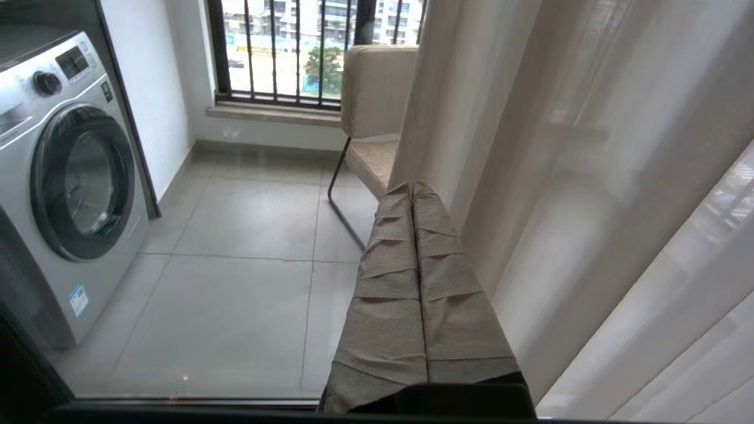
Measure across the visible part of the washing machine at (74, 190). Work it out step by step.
Actual size: about 92.9 cm
Edges: (74, 32), (74, 344)
Size in the image = 344 - 32 = 312 px
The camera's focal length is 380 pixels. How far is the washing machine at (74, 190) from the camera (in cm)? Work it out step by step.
Depth = focal length * actual size / size in the image = 380 * 92.9 / 312 = 113.1 cm
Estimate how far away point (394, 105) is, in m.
1.685
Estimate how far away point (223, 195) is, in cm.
181.3
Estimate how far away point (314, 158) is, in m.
2.141
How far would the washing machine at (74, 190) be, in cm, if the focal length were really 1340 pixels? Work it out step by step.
Depth = focal length * actual size / size in the image = 1340 * 92.9 / 312 = 399.0 cm
